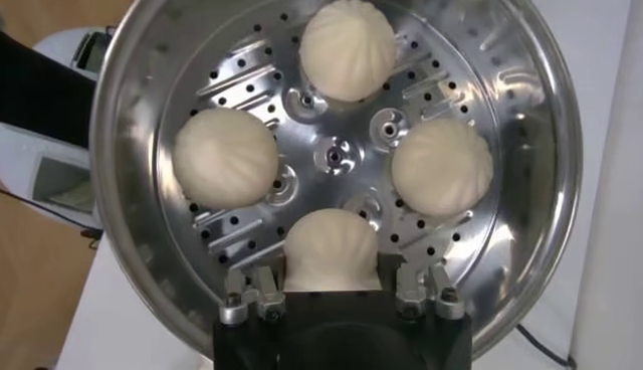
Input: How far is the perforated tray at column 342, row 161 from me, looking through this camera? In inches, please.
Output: 10.6 in.
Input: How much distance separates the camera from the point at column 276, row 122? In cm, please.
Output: 26.7 cm.
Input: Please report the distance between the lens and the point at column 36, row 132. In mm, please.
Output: 744 mm.
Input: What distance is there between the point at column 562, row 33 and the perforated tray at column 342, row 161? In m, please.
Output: 0.414 m.
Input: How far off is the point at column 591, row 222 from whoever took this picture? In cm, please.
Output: 42.9 cm.
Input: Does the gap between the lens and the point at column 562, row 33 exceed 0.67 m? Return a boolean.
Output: False
